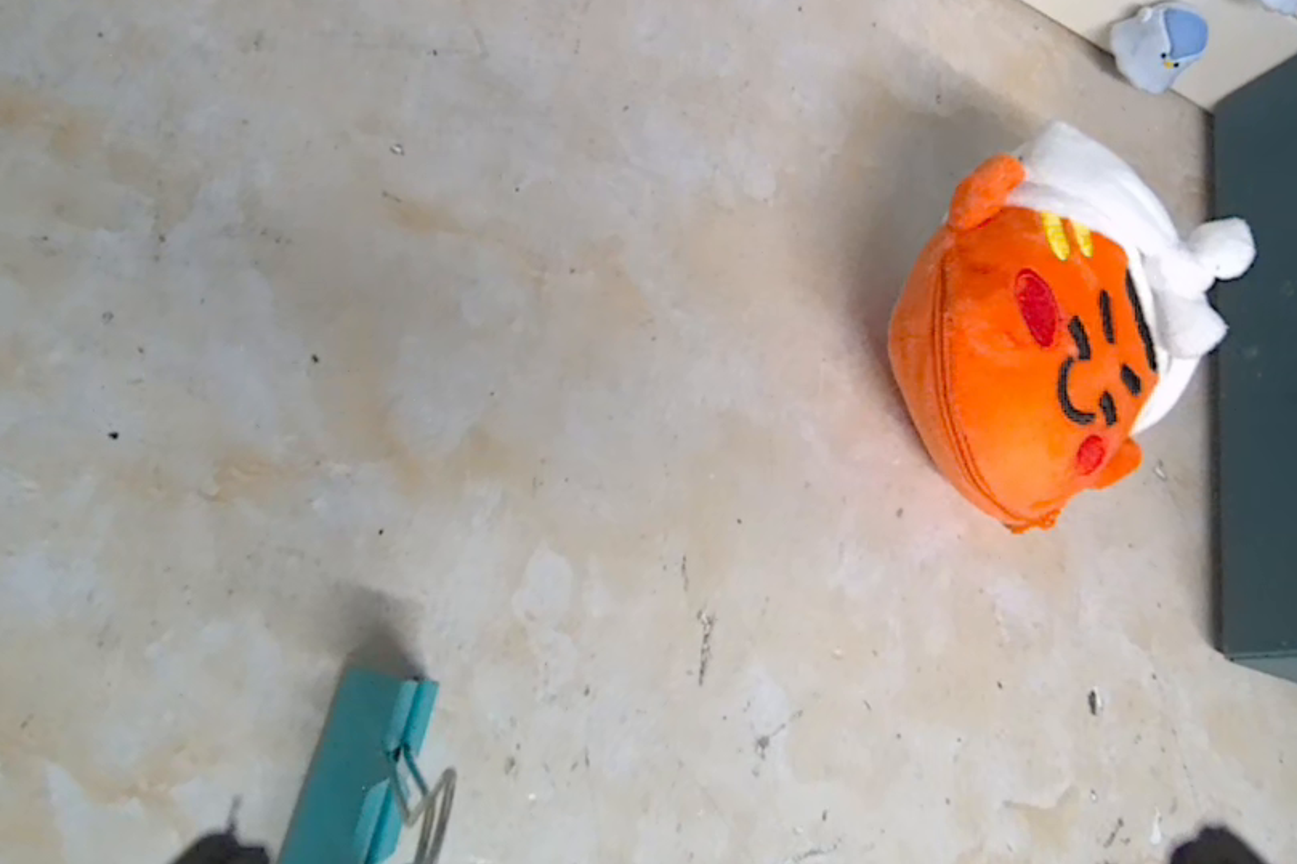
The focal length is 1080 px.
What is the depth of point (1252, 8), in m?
0.382
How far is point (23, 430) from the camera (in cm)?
22.6
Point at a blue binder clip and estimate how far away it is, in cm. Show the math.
Position in the image: (374, 799)
Edge pixels: (300, 800), (439, 849)
Span in the image = sqrt((439 - 300)**2 + (849 - 800)**2) = 147 px
Real span ~ 3.1 cm
Distance from the camera = focal length * real span / span in the image = 1080 * 3.1 / 147 = 22.8 cm
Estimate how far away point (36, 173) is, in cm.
24.3
